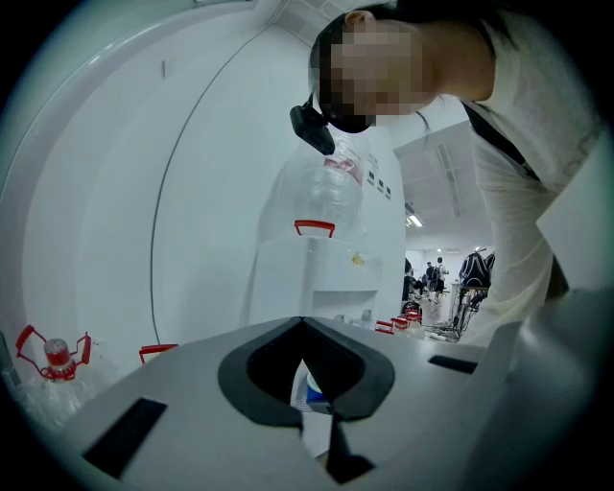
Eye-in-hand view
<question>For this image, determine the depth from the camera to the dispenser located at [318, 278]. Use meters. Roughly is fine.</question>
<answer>0.26m</answer>
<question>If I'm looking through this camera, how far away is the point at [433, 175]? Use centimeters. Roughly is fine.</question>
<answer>293cm</answer>
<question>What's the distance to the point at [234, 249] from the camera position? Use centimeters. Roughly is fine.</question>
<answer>43cm</answer>
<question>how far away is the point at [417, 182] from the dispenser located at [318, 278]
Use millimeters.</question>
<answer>4910mm</answer>
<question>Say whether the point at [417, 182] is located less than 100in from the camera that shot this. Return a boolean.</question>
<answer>False</answer>
